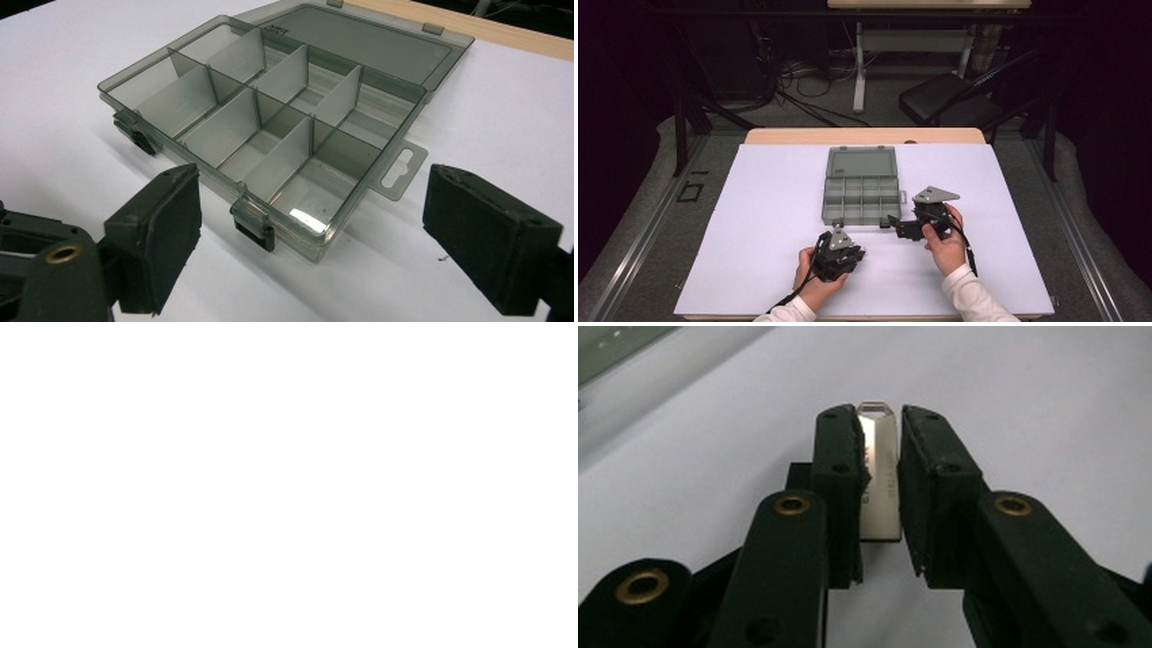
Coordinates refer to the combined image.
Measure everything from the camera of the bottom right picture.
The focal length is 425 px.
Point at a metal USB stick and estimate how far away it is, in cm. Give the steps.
Position in the image: (881, 473)
Edge pixels: (878, 402), (880, 541)
Apparent size = √((880 - 878)² + (541 - 402)²) = 139 px
True size ≈ 3.5 cm
Distance from the camera = focal length × true size / apparent size = 425 × 3.5 / 139 = 10.7 cm
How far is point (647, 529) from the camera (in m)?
0.110
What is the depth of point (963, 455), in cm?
8.1
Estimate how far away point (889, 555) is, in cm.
11.2
